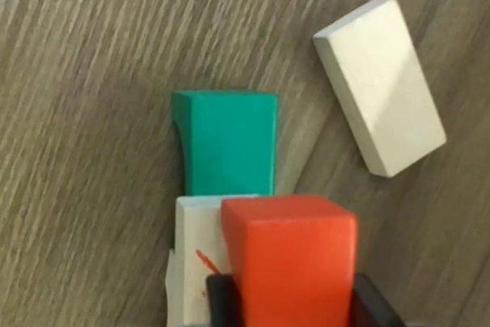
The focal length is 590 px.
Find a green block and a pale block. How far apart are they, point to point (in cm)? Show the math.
Green block: pixel (224, 119), depth ≈ 19.1 cm
Pale block: pixel (365, 44), depth ≈ 21.1 cm
Gap across the image ≈ 6.0 cm
Depth gap = 21.1 - 19.1 = 2.0 cm
Distance = √(gap across the image² + depth gap²) = √(6.0² + 2.0²) = 6.3 cm
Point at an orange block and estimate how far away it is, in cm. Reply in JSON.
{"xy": [289, 232], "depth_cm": 15.2}
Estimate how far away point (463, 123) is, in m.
0.246
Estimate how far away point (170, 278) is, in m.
0.227
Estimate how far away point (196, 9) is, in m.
0.208
